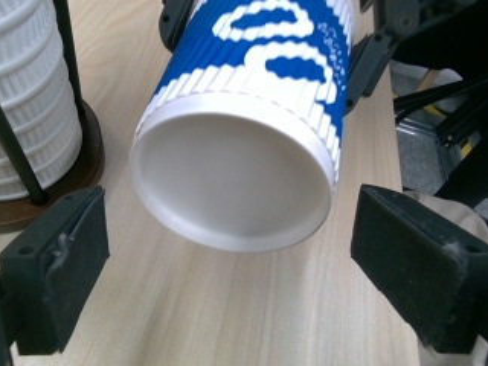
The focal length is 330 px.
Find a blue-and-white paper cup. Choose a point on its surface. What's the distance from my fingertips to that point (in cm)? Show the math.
Where the fingertips would meet: pixel (226, 205), depth: about 11.4 cm
Blue-and-white paper cup: pixel (235, 153), depth: about 8.3 cm
Forward = object depth - fingertip depth = 8.3 - 11.4 = -3.1 cm
Right of the fingertips: about 0.0 cm
Down from the fingertips: about -1.5 cm
Straight-line distance = sqrt(forward^2 + right^2 + down^2) = sqrt((-3.1)^2 + 0.0^2 + (-1.5)^2) = 3.4 cm
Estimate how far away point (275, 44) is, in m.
0.089
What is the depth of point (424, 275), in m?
0.070
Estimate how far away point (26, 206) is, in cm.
17.2
